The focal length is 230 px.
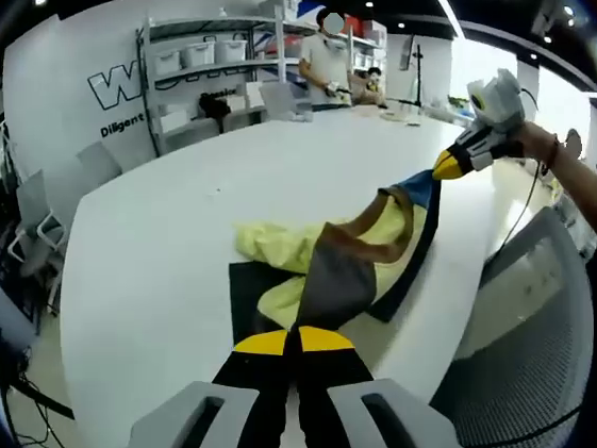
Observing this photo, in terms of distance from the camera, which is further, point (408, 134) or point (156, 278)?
point (408, 134)

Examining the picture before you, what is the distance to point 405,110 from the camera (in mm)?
1653

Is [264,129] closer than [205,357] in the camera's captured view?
No

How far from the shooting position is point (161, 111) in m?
1.72

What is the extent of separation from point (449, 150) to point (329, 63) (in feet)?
5.15

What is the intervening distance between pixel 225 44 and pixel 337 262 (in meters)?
2.45

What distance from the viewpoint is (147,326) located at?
0.25 m

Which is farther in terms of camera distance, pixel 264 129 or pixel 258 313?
pixel 264 129

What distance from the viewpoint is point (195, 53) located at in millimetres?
1485

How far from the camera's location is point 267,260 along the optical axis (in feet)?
1.09

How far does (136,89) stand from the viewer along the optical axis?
1642mm

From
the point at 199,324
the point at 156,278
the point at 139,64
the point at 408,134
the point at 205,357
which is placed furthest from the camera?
the point at 139,64

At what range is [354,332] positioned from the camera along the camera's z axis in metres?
0.25

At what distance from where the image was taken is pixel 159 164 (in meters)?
0.81

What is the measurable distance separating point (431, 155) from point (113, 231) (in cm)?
109.4

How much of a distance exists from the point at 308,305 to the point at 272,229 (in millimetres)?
297

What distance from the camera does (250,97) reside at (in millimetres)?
2210

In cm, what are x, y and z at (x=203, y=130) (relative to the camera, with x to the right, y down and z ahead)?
(-107.6, -107.8, 226.7)

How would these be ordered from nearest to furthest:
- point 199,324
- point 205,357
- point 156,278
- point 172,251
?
point 205,357 → point 199,324 → point 156,278 → point 172,251

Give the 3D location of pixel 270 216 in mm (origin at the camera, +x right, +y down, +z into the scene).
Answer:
(-56, -15, 456)

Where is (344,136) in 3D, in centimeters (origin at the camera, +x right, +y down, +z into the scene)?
(20.3, -38.4, 93.0)

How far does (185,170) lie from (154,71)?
160.9 centimetres

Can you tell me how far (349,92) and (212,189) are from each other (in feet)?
4.66
